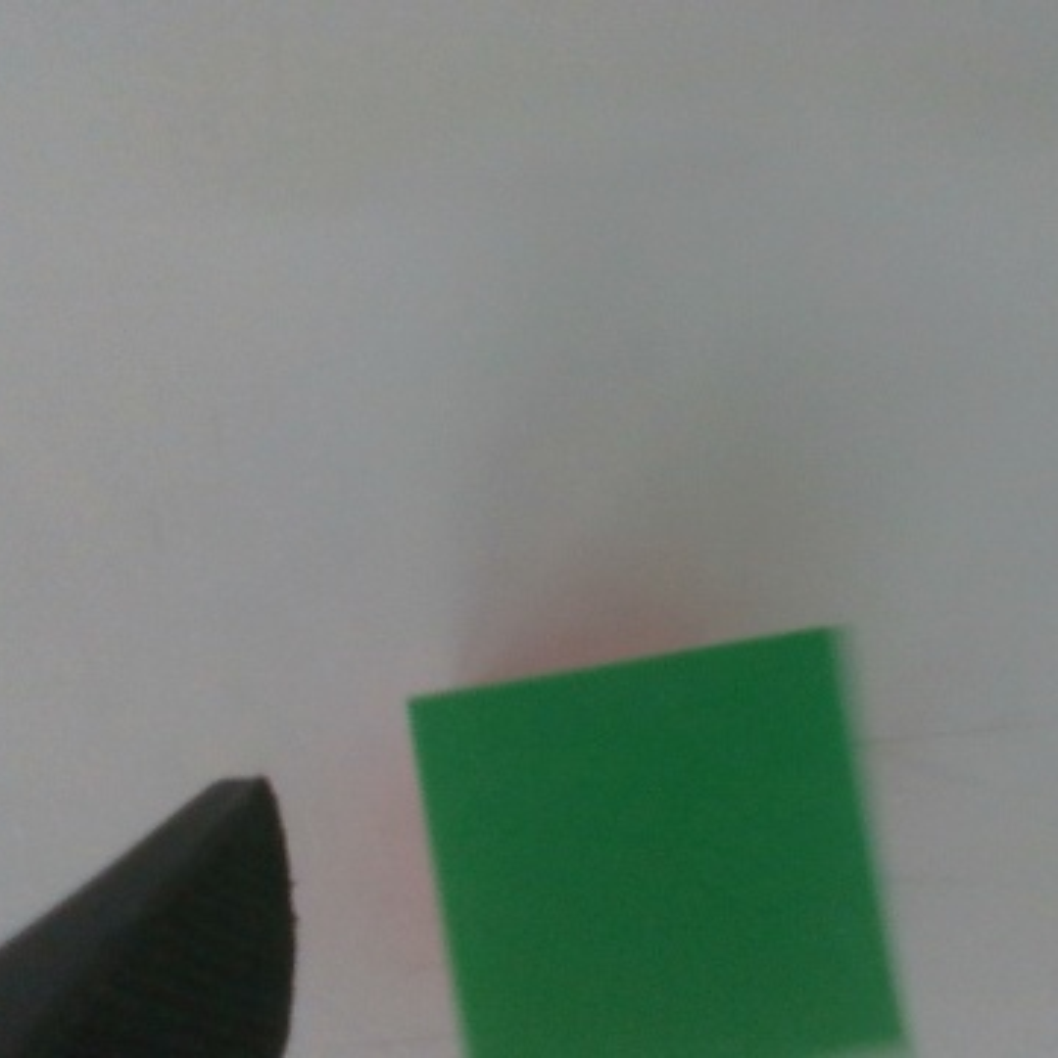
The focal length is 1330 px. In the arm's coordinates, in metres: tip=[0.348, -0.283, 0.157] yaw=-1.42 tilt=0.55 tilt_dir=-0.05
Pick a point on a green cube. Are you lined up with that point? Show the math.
Green cube: pixel (650, 853)
Going straight down, the gripper lands at: (691, 839)
Gap right in the image ≈ -0.004 m
Gap up in the image ≈ -0.001 m
Image right, in the arm's axes = (cos(yaw), sin(yaw)) = (cos(-1.42), sin(-1.42)) = (0.150, -0.989)
Image up, in the arm's axes = (-sin(yaw), cos(yaw)) = (0.989, 0.150)
Move = gap right × image right + gap up × image up = -0.004 × (0.150, -0.989) + (-0.001) × (0.989, 0.150) = (-0.002, 0.004) m
Goal = tip + move = (0.348, -0.283) + (-0.002, 0.004) = (0.346, -0.279) m
Length of the move = √((-0.002)² + 0.004²) = 0.004 m
Lined up (within 0.02 m)? 0.004 < 0.02, so yes
